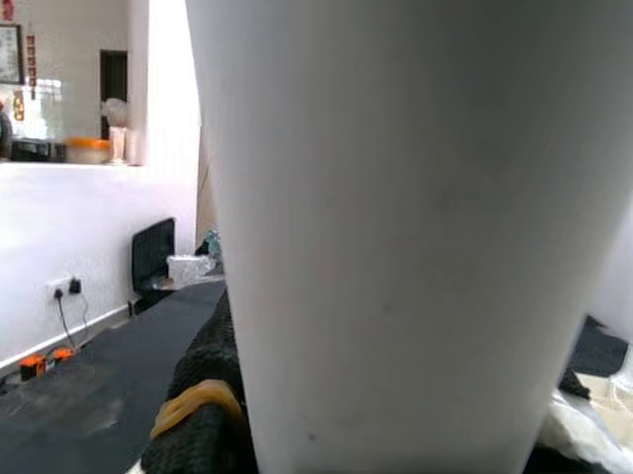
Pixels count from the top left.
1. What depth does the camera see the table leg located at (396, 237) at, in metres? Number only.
0.049
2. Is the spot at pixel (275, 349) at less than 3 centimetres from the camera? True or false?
False
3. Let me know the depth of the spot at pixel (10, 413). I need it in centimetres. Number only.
36.1
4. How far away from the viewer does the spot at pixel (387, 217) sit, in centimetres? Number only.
4.9
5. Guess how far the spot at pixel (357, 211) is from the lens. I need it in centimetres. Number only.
4.9
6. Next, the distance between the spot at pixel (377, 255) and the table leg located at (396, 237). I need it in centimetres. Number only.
0.3
